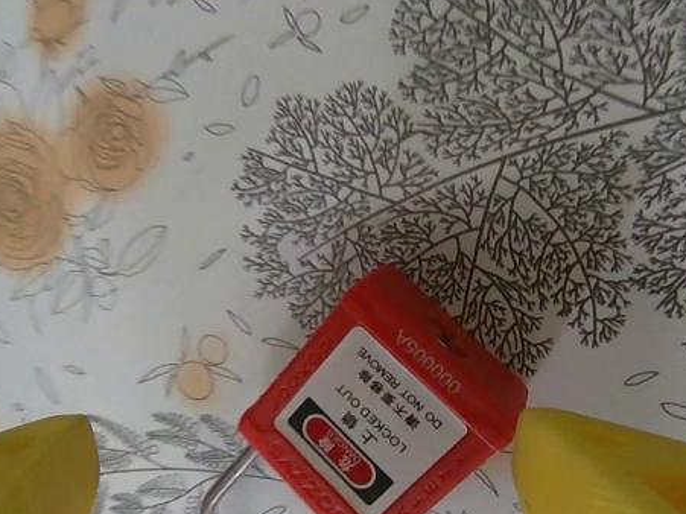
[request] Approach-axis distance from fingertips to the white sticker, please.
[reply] ~0.6 inches
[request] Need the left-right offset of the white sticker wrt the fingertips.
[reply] 0.5 inches to the right
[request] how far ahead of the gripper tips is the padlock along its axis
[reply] ~0.6 inches
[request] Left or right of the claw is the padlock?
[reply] right
